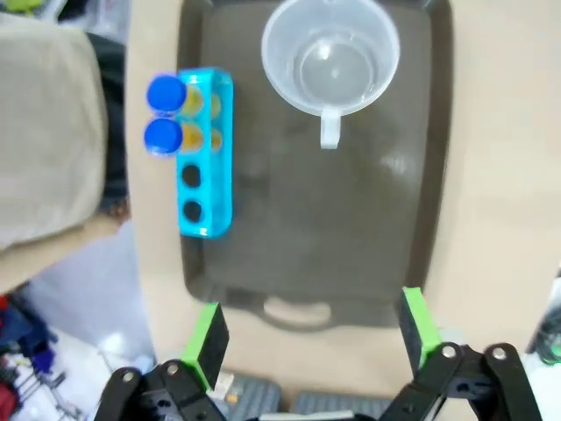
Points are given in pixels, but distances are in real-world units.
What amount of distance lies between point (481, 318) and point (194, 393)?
404mm

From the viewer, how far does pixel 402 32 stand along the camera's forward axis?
277 millimetres

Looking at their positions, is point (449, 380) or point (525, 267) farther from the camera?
point (525, 267)

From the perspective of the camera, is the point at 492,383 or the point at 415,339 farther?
the point at 415,339

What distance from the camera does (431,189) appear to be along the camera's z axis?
12.05 inches

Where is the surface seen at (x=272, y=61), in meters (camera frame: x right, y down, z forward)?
(-0.008, -0.108, 0.207)

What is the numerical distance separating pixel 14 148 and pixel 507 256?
60.5cm

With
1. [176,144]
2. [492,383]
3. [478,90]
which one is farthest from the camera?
[478,90]

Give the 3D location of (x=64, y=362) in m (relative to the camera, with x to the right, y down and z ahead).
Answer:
(-1.977, 1.327, 2.166)

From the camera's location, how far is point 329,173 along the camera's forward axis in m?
0.336

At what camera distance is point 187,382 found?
0.092 metres

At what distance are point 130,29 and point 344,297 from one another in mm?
439

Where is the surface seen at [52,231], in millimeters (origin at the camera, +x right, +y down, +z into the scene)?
(-358, 26, 402)

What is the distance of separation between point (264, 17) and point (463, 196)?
29.4 centimetres

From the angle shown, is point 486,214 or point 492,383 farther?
point 486,214

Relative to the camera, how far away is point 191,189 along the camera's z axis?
31.1cm

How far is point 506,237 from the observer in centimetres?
31.8

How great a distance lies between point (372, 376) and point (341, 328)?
4.05 inches

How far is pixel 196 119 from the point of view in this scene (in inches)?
11.31

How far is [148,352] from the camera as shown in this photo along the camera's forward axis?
1.786 m

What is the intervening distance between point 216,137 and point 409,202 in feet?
0.705

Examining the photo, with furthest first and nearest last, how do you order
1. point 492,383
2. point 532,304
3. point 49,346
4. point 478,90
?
point 49,346 > point 532,304 > point 478,90 > point 492,383

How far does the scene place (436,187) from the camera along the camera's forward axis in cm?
29.8
